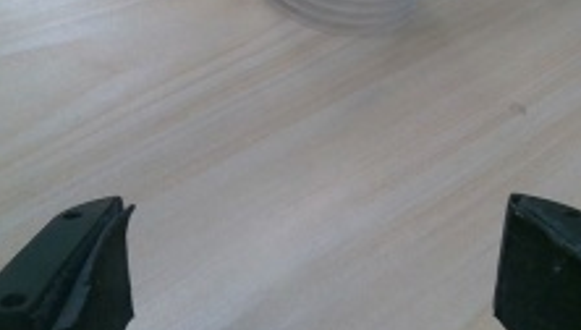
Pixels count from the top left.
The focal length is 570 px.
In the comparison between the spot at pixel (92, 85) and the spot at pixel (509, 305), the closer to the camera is the spot at pixel (509, 305).
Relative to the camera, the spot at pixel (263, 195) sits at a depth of 0.17 m.
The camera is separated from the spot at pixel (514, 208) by 0.10 m.
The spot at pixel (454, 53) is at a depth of 0.23 m.
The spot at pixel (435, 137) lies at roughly 0.20 m from the camera.
